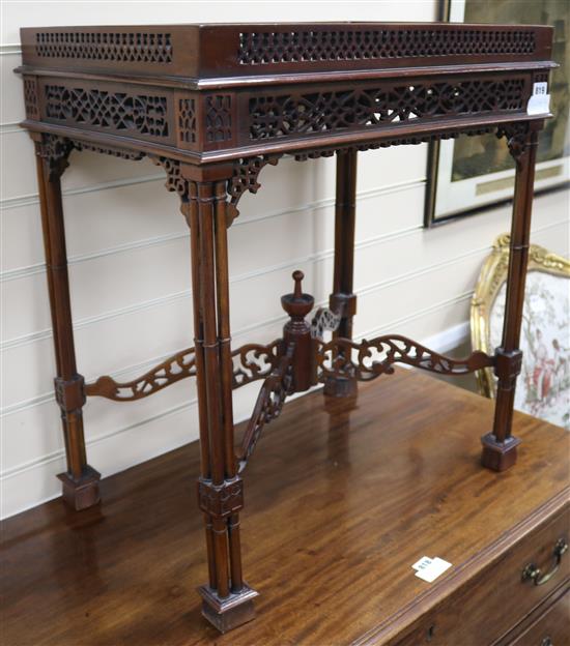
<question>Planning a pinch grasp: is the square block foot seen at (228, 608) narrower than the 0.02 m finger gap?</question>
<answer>no</answer>
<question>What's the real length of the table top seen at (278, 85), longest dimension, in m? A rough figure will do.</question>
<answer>approx. 0.6 m</answer>
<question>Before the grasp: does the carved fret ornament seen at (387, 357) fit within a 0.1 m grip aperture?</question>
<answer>yes</answer>
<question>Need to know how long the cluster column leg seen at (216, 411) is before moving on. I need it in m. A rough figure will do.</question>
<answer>approx. 0.5 m</answer>
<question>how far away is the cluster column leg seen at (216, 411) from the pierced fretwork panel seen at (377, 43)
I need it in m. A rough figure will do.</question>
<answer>approx. 0.5 m</answer>
